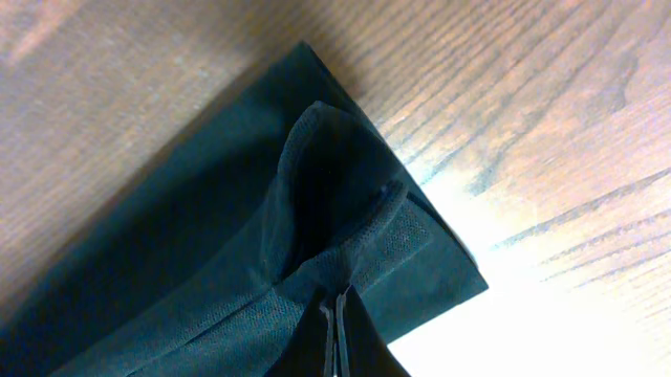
How far off is the surface at (417, 167) from the surface at (582, 32)? Use inches.
Best guess: 3.8 inches.
Where along the depth axis is the surface at (417, 167), counting from the camera? Use inches.
Looks like 6.8 inches.
Of the surface at (582, 32) and the surface at (317, 333), which is a longer way from the camera?
The surface at (582, 32).
What distance separates the surface at (231, 160) from the camera? Use inches.
Looks like 6.6 inches.
The surface at (17, 43) — depth? Use inches.
5.9 inches or so.
